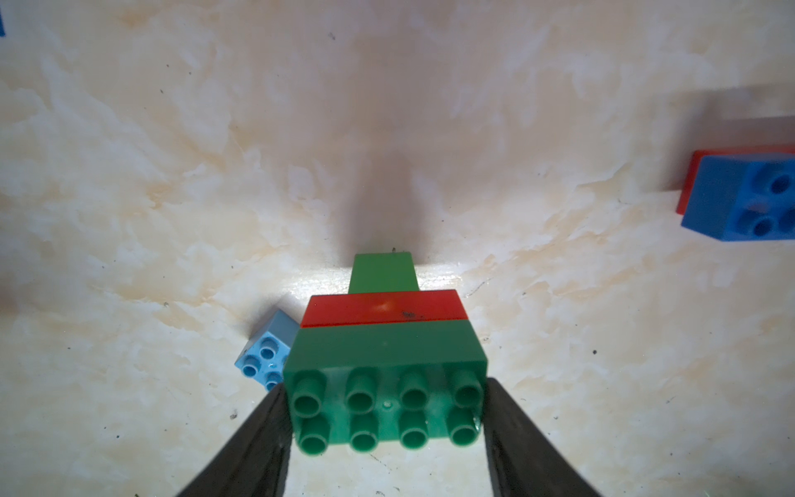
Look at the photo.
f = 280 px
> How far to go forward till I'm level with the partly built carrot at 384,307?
The along-axis distance from the fingertips to the partly built carrot at 384,307 works out to 2.0 cm.
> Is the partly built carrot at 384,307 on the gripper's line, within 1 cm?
No.
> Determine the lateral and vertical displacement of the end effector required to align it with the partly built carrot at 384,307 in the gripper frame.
The alignment correction needed for the partly built carrot at 384,307 in the tool frame is 0.3 cm left and 2.1 cm up.
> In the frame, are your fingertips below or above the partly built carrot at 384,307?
The fingertips appear below the partly built carrot at 384,307 in the frame.
